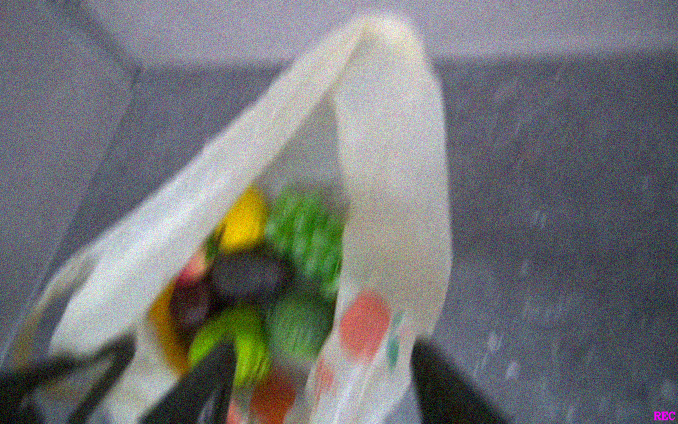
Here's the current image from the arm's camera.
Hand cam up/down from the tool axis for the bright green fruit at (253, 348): down
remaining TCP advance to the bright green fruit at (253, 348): 73 millimeters
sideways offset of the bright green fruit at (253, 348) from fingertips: 60 millimeters left
